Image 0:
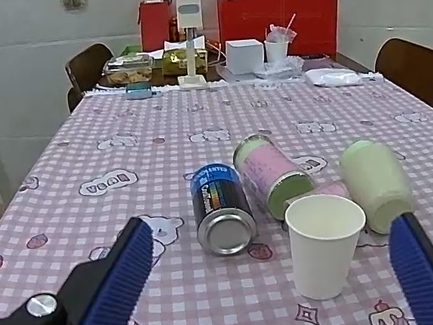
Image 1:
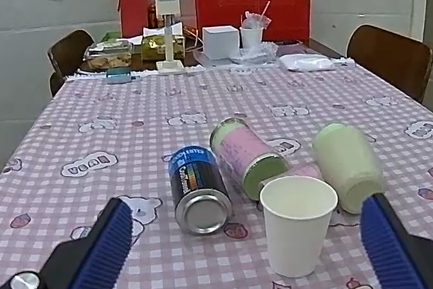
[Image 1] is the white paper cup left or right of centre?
right
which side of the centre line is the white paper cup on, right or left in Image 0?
right
